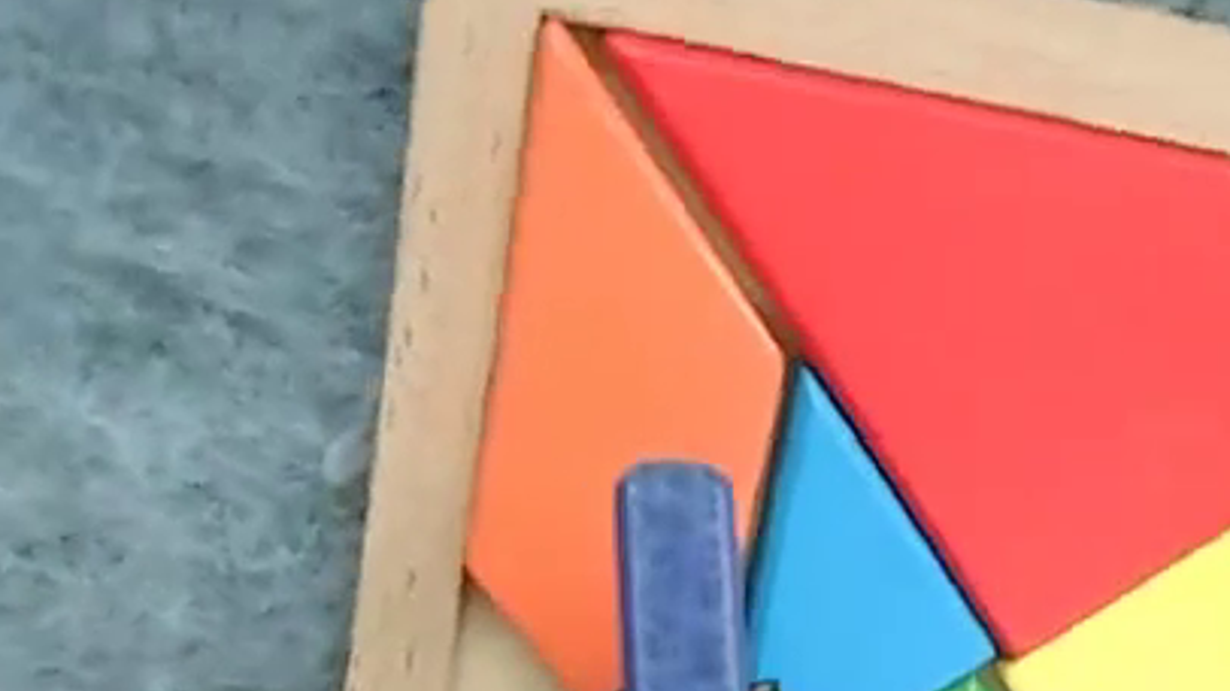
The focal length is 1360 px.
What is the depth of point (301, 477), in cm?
13.1
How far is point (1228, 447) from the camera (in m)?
0.126
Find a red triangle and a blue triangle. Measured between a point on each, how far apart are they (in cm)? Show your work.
Red triangle: pixel (1092, 340), depth: about 12.2 cm
Blue triangle: pixel (864, 628), depth: about 12.8 cm
Offset in the image plane: about 3.3 cm
Depth offset = 12.8 - 12.2 = 0.6 cm
Straight-line distance = sqrt(offset in the image plane^2 + depth offset^2) = sqrt(3.3^2 + 0.6^2) = 3.4 cm
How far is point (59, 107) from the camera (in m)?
0.118
